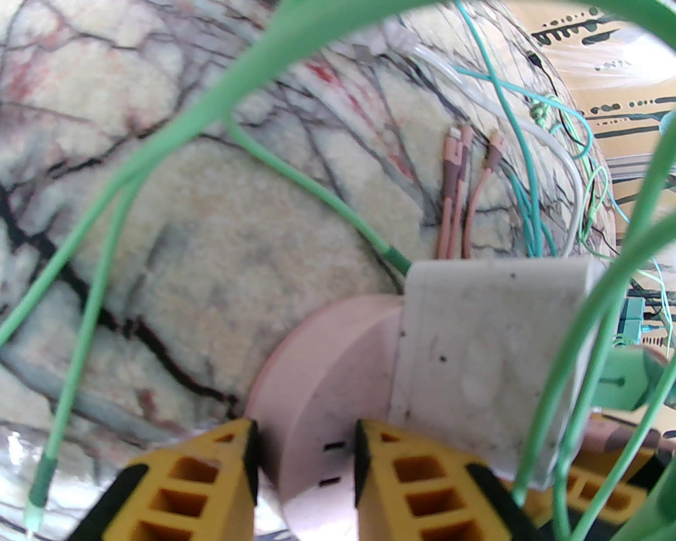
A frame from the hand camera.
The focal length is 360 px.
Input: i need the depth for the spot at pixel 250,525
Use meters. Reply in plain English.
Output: Approximately 0.068 m.
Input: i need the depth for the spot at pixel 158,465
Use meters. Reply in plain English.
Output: Approximately 0.061 m.
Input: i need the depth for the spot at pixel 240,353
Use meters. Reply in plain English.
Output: Approximately 0.105 m.
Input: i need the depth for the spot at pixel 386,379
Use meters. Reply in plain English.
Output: Approximately 0.095 m.
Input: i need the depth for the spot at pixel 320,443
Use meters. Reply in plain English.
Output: Approximately 0.086 m.
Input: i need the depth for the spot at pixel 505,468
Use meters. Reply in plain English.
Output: Approximately 0.063 m.
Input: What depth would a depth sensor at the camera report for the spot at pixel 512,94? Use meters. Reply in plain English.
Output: 0.211 m, roughly.
